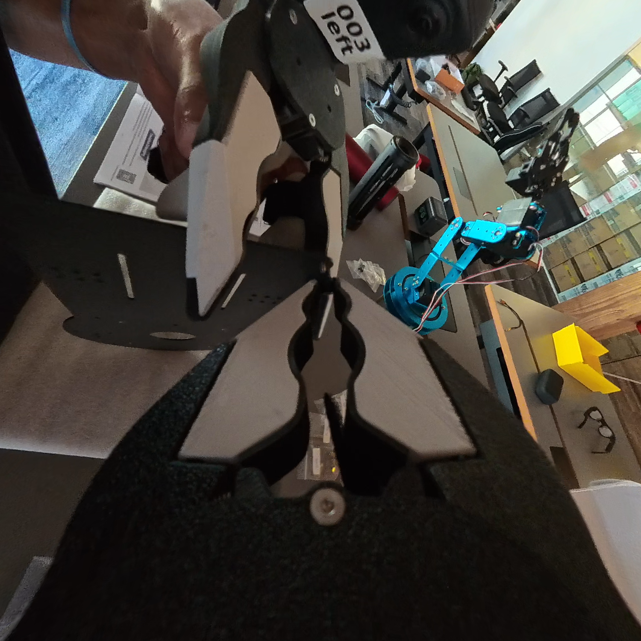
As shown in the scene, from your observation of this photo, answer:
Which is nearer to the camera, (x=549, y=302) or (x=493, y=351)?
(x=493, y=351)

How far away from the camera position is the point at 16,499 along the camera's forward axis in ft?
0.875

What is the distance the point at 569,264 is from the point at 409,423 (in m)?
4.803

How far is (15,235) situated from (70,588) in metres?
0.125

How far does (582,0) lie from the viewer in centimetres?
401.8

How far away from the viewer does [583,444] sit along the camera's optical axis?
1.177 meters

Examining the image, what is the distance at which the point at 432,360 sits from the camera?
0.087 meters

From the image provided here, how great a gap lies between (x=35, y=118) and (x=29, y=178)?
72.19 inches

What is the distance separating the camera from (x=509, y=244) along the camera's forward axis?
0.370m

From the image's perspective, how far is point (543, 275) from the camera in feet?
12.606

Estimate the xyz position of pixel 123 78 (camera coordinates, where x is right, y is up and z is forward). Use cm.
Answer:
(-14.4, 17.9, 22.4)

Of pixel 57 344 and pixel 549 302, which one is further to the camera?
pixel 549 302

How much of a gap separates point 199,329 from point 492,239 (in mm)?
363

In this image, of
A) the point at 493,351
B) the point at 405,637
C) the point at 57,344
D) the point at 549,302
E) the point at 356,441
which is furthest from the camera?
the point at 549,302

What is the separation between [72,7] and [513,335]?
58.19 inches

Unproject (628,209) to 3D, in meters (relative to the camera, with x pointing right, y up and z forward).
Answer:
(3.493, 1.262, 3.248)

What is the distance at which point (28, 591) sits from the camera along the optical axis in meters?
0.251

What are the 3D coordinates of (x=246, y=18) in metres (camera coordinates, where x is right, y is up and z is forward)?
(-0.029, 0.123, 0.121)

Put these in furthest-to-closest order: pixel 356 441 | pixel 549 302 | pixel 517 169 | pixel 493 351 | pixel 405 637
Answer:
pixel 549 302, pixel 493 351, pixel 517 169, pixel 356 441, pixel 405 637

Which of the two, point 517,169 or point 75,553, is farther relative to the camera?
point 517,169

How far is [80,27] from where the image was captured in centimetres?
19.9

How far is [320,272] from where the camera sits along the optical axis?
15.7 cm

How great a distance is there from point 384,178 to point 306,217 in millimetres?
396
